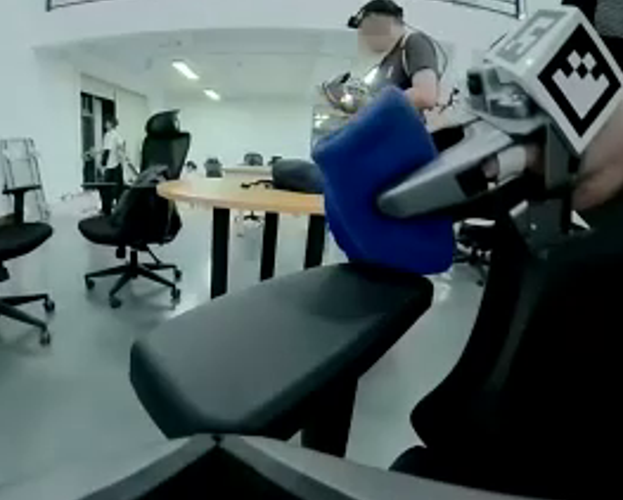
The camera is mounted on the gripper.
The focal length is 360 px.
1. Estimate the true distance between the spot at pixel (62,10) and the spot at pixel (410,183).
About 5.40 meters
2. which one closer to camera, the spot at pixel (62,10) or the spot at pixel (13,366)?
The spot at pixel (13,366)
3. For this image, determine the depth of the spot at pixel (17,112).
About 3.26 meters
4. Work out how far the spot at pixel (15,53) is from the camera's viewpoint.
About 3.04 meters
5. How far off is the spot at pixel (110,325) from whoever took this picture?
About 1.59 meters
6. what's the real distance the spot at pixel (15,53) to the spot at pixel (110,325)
About 3.99 meters
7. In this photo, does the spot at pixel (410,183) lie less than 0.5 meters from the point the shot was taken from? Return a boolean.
True
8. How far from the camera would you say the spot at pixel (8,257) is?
About 1.17 meters
